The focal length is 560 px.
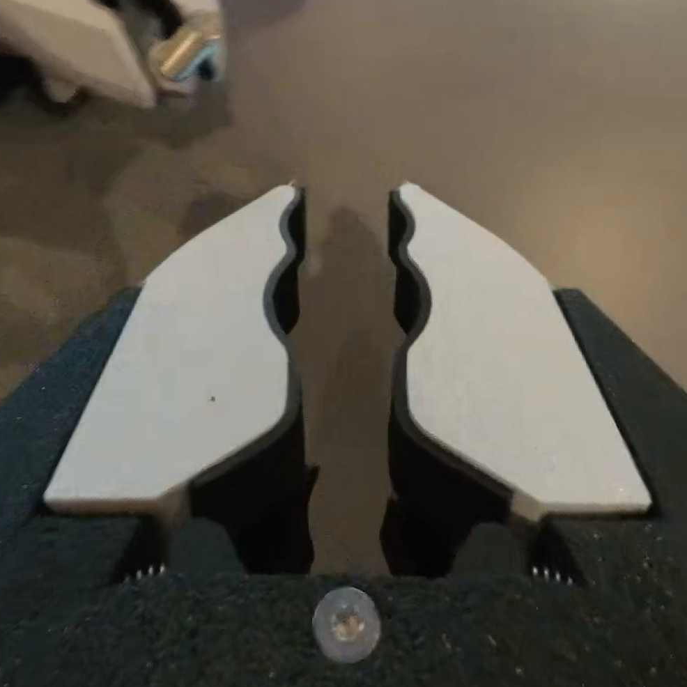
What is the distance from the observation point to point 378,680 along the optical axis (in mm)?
51

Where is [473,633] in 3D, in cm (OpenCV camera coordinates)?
(1.1, 2.4, 5.3)

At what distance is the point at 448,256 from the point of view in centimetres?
9.9

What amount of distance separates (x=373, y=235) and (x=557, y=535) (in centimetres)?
17.5

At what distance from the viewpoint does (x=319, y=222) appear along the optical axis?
22.8 cm

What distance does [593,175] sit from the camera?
0.791 ft

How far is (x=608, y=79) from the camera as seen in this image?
0.267 meters

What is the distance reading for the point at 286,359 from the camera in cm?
8.1

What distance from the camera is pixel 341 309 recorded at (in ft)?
0.699

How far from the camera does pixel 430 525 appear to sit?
7.25 inches

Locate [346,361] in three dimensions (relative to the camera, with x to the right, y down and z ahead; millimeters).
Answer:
(2, 4, 205)

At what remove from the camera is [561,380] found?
0.256 feet

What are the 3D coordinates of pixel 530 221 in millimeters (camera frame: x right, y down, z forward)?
(80, -54, 231)
